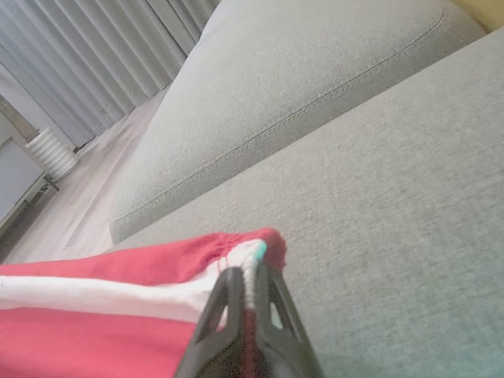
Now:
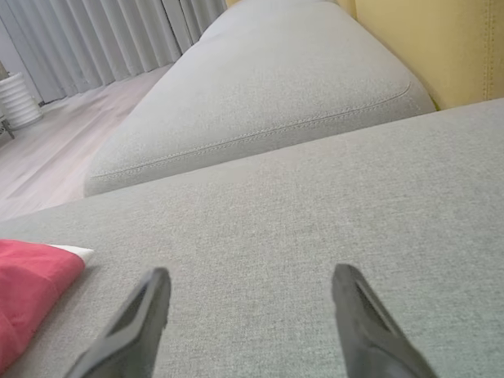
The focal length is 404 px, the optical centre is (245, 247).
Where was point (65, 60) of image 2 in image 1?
[86, 102]
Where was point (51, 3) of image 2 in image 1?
[58, 52]
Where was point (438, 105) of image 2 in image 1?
[485, 24]
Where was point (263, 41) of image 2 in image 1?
[259, 19]
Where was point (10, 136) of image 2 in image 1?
[55, 188]
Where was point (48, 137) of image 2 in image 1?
[88, 180]
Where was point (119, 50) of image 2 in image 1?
[131, 76]
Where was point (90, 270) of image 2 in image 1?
hidden
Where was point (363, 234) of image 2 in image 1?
[451, 257]
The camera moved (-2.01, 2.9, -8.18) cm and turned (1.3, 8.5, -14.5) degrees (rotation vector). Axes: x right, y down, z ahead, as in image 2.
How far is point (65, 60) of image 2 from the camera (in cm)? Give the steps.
Same point in image 1: (86, 102)
Lens distortion: small
Corrected for the turn = (86, 102) rotated by (-1.3, -8.5, 14.5) degrees = (59, 58)
Parallax in x = 59 - 65 = -6 px, too small to triangulate
Estimated depth ≈ 362.8 cm
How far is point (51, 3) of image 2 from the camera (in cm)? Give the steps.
Same point in image 1: (58, 52)
Lens distortion: small
Corrected for the turn = (58, 52) rotated by (-1.3, -8.5, 14.5) degrees = (42, -2)
Parallax in x = 42 - 51 = -9 px, too small to triangulate
Estimated depth ≈ 336.4 cm
